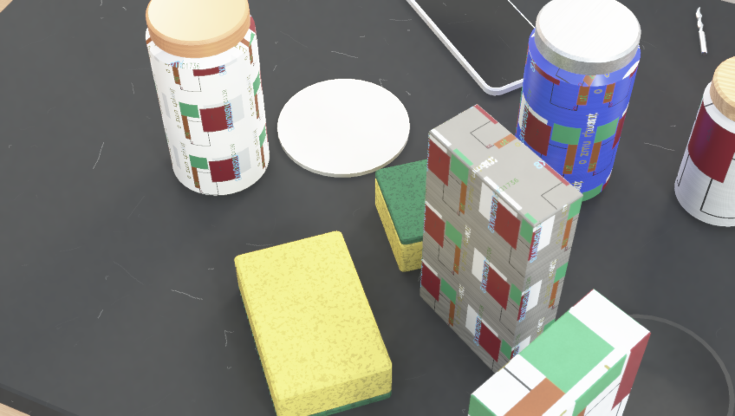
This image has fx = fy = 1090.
I need to know which is nearer the camera, the coaster @ (343,127) or the jar @ (579,87). Format: JSON

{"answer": "jar"}

Checking: how far is the sponge @ (313,328) from my camera right now? Use inches. Format: JSON

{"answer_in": 27.1}

Pixel (641,334) is how far from the camera? Use inches. Format: JSON

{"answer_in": 21.2}

Distance of pixel (289,294) from the lens? Use inches. Format: JSON

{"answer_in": 27.7}

How far apart are the coaster @ (343,127) and the sponge @ (313,328) in real space, point to point? Use inches. Format: JSON

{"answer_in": 8.3}

Please report the distance between the lens and pixel (648,327). Use inches. Format: JSON

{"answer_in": 27.9}

